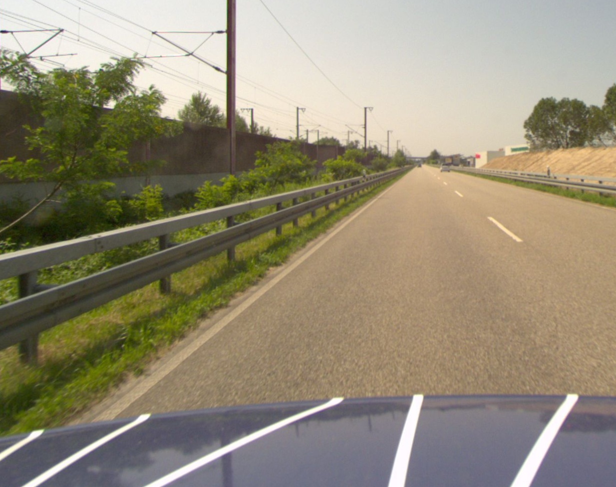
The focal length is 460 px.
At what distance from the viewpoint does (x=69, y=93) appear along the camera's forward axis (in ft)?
28.5

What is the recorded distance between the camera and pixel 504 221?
11691 millimetres

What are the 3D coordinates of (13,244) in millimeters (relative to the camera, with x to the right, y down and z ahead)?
(-6013, -129, 11771)

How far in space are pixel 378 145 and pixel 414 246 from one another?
68391mm

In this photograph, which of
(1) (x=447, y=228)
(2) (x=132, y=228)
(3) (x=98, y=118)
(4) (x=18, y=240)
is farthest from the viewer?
(2) (x=132, y=228)

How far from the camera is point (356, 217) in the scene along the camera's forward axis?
14.5m

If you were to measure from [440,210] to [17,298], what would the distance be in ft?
41.6

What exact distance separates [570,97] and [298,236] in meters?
62.4

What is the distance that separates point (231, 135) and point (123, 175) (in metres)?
15.0

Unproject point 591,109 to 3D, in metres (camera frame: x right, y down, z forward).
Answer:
(35.90, -16.36, 49.67)

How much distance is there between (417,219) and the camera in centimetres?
1313

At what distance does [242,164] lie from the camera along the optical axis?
26330mm

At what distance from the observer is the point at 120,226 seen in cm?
1423

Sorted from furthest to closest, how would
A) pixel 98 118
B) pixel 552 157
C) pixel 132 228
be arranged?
pixel 552 157
pixel 132 228
pixel 98 118

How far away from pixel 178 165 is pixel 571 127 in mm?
59840

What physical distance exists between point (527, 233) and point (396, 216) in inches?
195

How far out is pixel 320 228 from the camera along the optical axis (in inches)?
458

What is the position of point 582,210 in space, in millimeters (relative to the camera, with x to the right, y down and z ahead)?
(8721, -886, 12954)

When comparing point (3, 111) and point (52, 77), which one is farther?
point (3, 111)

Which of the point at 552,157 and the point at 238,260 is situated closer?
the point at 238,260

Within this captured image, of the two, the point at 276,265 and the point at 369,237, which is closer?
the point at 276,265

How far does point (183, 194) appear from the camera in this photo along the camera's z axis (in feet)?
67.2

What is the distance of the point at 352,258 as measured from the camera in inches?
331
